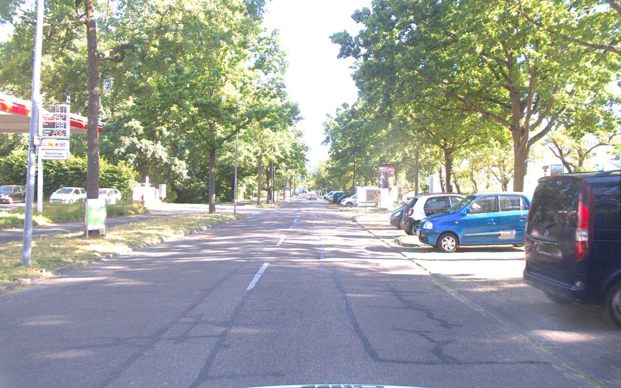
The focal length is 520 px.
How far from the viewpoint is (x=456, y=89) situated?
85.6 feet

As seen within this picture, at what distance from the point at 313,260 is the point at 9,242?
393 inches

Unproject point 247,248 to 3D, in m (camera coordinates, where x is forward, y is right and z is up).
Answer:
(14.63, -1.91, -1.53)

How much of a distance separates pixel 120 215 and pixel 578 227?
28.6m

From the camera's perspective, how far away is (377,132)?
33546mm

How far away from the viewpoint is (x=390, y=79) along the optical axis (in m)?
27.9

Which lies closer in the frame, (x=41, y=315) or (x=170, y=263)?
(x=41, y=315)

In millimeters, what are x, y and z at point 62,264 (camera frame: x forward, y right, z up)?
(11292, -5470, -1507)

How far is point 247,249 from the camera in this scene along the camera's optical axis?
46.7ft

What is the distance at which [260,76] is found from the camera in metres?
32.0

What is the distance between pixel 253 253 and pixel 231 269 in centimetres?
291

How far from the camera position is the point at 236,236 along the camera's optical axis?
19649 mm

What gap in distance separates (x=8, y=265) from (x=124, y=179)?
113 ft

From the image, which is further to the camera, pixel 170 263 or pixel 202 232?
pixel 202 232

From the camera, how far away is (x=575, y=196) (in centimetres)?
645

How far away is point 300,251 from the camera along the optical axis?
13661 mm

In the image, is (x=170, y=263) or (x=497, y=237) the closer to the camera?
(x=170, y=263)

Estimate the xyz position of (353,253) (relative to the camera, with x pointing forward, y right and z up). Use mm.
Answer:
(13435, 973, -1550)

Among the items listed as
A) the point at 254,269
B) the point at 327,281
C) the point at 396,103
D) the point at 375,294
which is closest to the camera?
the point at 375,294

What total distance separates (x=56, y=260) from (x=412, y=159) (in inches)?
1921

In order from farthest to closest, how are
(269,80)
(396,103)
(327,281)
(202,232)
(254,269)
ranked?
(269,80) > (396,103) > (202,232) > (254,269) > (327,281)

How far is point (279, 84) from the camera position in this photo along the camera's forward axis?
33.3 metres

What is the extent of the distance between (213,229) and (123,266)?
41.2 feet
